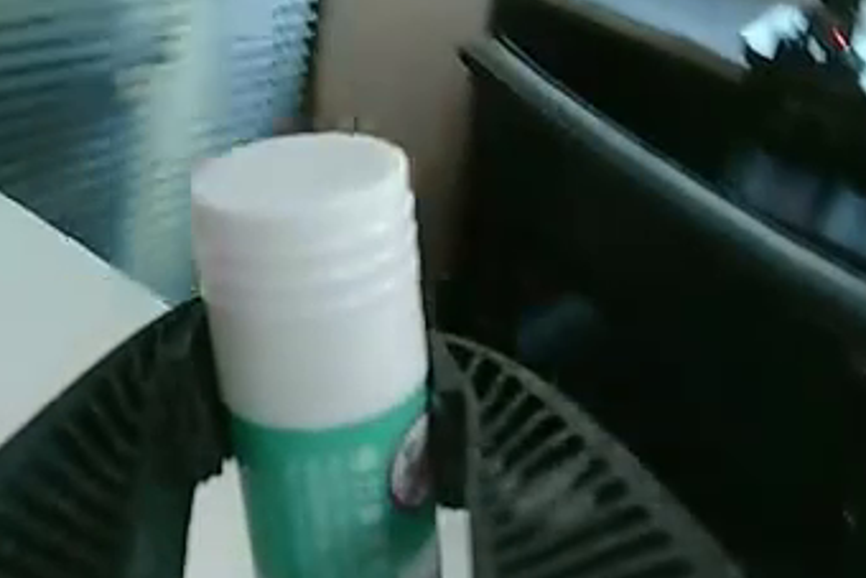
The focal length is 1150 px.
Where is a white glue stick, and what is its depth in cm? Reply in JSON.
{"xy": [306, 220], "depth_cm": 11.2}
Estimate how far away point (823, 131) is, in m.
1.306
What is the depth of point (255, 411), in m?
0.119
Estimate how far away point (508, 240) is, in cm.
181.9
